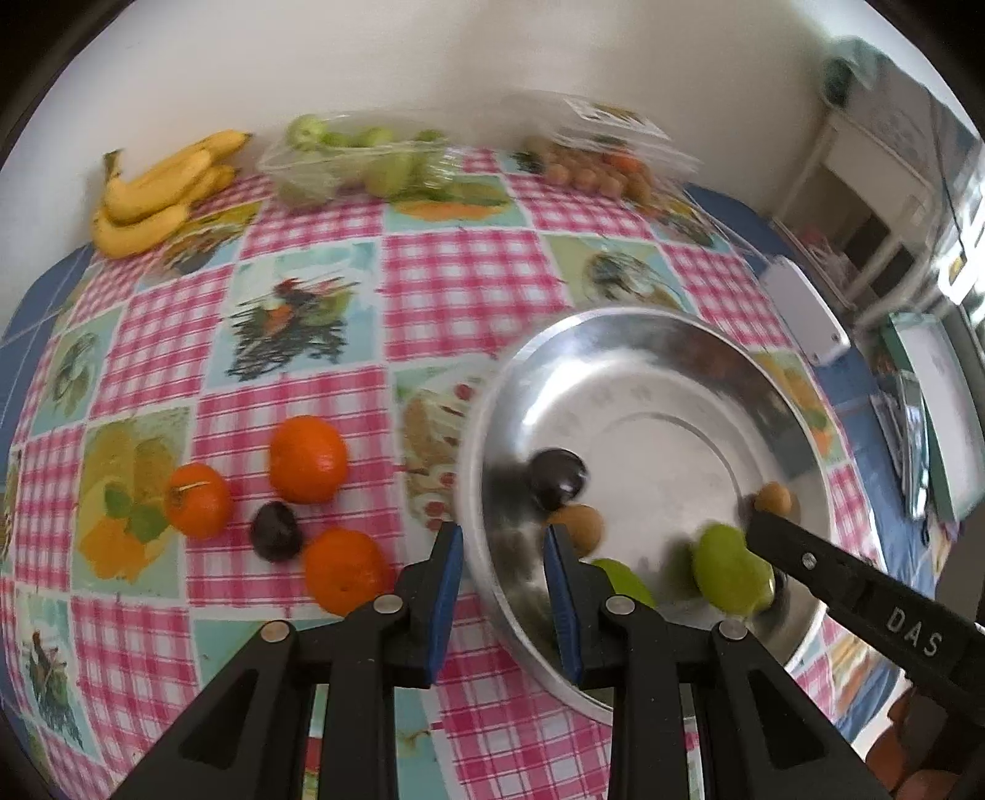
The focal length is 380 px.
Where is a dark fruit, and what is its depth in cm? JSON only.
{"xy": [275, 530], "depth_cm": 13.8}
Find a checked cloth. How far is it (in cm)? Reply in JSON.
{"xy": [455, 288], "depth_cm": 23.6}
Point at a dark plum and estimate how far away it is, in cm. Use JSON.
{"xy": [556, 476], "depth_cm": 16.4}
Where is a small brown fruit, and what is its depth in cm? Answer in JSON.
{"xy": [578, 526], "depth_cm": 15.6}
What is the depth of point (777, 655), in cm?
13.3
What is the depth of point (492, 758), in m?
0.12
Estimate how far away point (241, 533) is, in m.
0.15
